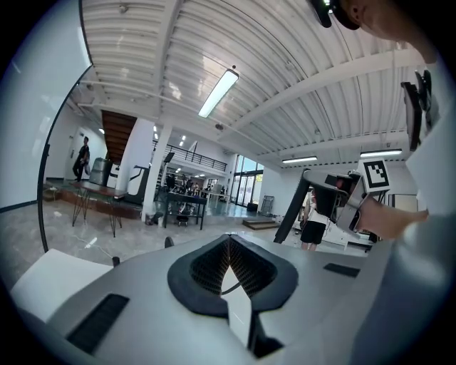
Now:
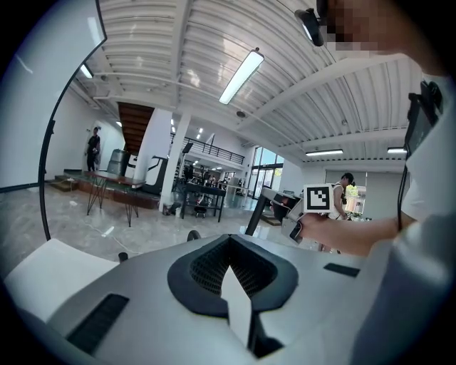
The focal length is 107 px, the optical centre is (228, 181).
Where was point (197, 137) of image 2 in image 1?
[180, 145]
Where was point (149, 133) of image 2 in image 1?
[132, 142]
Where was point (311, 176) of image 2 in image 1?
[289, 180]
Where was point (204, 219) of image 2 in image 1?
[186, 228]
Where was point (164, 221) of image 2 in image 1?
[147, 231]
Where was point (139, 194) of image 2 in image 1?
[121, 205]
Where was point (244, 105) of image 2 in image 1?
[223, 117]
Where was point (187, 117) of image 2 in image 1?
[168, 127]
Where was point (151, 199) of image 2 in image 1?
[133, 209]
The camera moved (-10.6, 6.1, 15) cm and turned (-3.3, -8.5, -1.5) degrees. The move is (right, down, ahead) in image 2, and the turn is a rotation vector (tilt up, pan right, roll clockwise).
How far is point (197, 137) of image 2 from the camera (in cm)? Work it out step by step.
Match in image 1: (180, 145)
Lens distortion: small
With the camera's turn undone = (180, 145) rotated by (3.3, 8.5, 1.5) degrees = (198, 139)
Disparity in y = 139 - 137 = 2 px, too small to triangulate
Estimated depth ≈ 536.7 cm
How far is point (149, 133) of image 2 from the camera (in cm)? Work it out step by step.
Match in image 1: (132, 142)
Lens distortion: too large to triangulate
Estimated depth ≈ 243.9 cm
